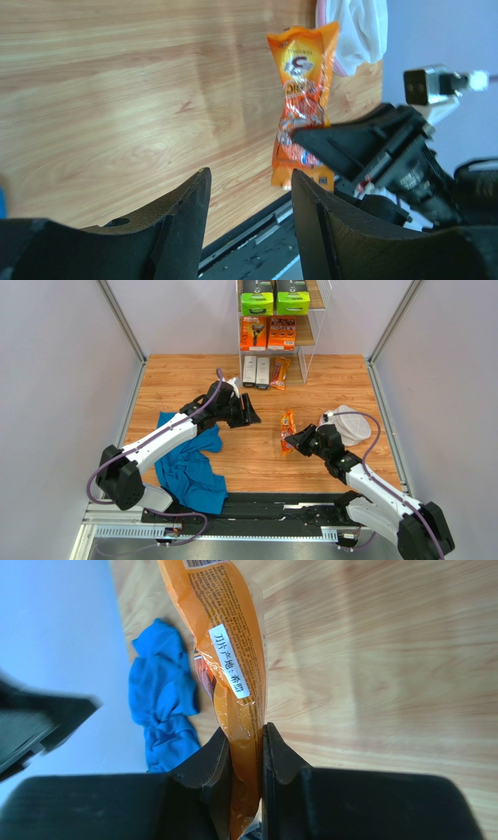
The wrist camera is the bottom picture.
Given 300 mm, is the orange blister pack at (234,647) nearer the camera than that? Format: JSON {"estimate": true}
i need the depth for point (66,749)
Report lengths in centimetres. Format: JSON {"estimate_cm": 67}
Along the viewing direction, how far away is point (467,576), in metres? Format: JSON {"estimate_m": 0.14}
